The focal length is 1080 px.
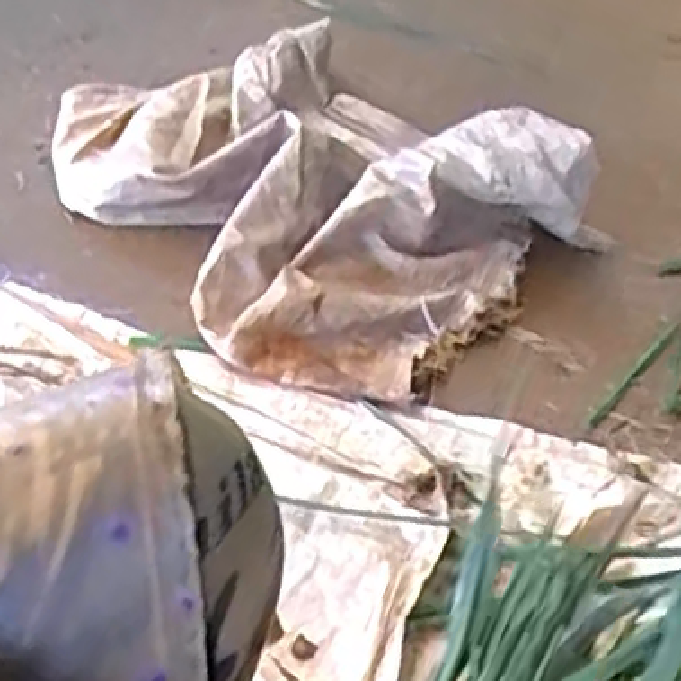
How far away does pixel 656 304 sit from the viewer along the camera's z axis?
3.629 ft

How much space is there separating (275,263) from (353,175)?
0.461ft

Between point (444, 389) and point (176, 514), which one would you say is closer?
point (176, 514)

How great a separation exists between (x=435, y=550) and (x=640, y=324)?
37.4cm

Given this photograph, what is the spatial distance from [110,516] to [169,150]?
35.71 inches

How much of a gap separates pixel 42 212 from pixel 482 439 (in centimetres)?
56.3

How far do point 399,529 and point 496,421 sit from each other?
158mm

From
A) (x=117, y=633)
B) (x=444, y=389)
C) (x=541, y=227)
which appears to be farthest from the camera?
(x=541, y=227)

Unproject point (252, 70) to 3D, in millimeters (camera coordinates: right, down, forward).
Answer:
(-103, -315, 1258)

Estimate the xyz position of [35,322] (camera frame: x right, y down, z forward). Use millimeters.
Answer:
(-296, -17, 1033)

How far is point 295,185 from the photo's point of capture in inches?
42.55

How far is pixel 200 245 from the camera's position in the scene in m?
1.116

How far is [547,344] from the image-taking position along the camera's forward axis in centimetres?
103.6

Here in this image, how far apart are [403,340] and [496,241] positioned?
15.6 centimetres

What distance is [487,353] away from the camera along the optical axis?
1.037m

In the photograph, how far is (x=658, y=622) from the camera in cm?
48.9

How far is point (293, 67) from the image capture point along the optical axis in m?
1.319

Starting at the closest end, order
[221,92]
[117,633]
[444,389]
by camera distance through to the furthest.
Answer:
[117,633] → [444,389] → [221,92]

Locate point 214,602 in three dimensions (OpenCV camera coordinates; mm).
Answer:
(-42, 87, 353)

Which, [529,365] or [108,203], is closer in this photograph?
[529,365]

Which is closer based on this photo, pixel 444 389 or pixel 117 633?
pixel 117 633

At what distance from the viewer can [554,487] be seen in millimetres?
914

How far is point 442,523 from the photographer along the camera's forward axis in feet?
2.799
